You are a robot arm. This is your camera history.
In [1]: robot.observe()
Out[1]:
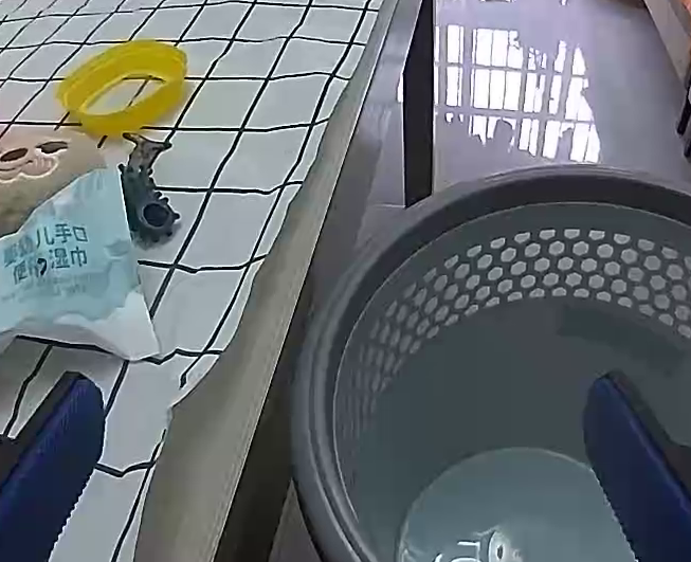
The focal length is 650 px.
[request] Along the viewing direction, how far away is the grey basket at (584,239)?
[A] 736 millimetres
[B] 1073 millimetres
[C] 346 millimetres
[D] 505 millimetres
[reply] C
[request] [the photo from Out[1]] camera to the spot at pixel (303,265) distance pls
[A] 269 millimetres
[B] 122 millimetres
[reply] A
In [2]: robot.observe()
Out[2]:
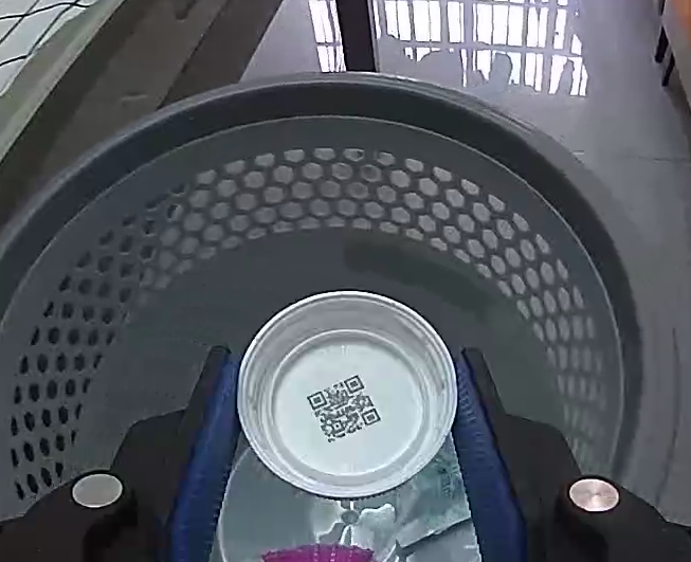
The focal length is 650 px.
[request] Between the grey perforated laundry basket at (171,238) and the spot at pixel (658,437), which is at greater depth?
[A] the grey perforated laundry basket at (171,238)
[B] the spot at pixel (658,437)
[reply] A
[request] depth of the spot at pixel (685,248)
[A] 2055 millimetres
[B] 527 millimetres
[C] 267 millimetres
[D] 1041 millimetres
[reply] D
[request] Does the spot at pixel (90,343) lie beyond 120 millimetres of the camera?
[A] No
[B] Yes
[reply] B
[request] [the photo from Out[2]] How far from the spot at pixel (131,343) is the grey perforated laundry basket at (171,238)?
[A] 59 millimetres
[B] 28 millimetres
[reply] A
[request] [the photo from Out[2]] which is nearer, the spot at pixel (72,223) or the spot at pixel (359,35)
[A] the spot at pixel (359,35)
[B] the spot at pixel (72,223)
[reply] B
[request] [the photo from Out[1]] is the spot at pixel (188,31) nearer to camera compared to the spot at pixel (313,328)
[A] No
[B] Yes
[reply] A
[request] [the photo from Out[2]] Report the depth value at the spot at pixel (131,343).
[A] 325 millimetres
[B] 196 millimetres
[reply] A
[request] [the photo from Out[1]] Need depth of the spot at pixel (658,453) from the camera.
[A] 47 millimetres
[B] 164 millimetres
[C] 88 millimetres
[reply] C
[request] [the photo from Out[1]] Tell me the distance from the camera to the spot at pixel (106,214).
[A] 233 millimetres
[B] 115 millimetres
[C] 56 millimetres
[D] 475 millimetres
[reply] A
